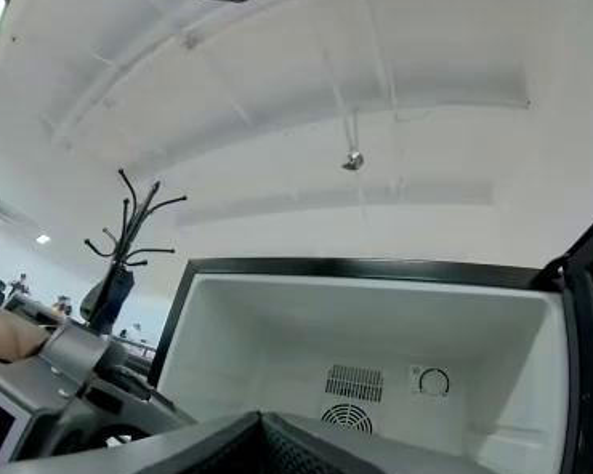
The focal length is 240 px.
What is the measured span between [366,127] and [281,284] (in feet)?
11.193

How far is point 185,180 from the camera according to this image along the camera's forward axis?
175.22 inches

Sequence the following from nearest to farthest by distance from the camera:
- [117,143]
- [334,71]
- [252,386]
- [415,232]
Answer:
[252,386] < [334,71] < [117,143] < [415,232]

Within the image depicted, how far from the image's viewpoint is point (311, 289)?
0.921 feet

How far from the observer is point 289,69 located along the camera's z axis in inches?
107.55

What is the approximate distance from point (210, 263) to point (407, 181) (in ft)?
13.253

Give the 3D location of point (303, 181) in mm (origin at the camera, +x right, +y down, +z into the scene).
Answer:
(130, -946, 4216)

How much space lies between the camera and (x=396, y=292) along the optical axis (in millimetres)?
242

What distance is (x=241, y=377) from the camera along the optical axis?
443 millimetres

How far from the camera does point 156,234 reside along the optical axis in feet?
19.290

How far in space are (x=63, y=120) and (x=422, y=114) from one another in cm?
523.4

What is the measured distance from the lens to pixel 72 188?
13.639 feet

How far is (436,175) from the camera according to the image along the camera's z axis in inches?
140.67

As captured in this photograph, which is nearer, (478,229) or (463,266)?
(463,266)

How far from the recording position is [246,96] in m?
3.071

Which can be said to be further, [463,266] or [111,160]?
[111,160]

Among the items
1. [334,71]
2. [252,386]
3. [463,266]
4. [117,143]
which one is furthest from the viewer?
[117,143]

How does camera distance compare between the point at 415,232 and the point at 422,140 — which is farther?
the point at 415,232

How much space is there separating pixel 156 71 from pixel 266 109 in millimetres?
1551

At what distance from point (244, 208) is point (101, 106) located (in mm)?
3181

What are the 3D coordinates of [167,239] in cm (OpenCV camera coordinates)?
(-347.7, -3.3, 604.2)

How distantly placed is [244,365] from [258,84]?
3325 mm

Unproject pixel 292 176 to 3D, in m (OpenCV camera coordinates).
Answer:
(-0.057, -1.020, 4.162)
